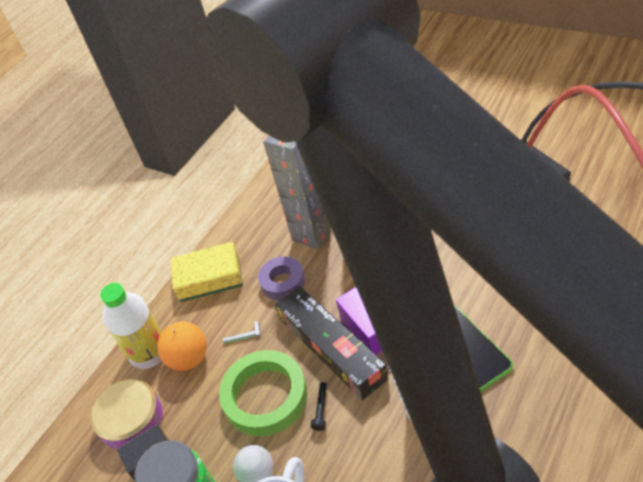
- the box @ (332, 343) camera distance: 88.8 centimetres
- range the spot at (142, 468) to the bolt @ (320, 409): 24.1 centimetres
- the bolt @ (320, 409) distance to camera: 85.5 centimetres
- measured depth of the spot at (103, 73): 212.1 centimetres
- the spot at (183, 352) range from camera: 90.1 centimetres
- depth diff the spot at (190, 296) - the spot at (457, 219): 68.5 centimetres
- the spot at (514, 177) depth estimate: 32.0 centimetres
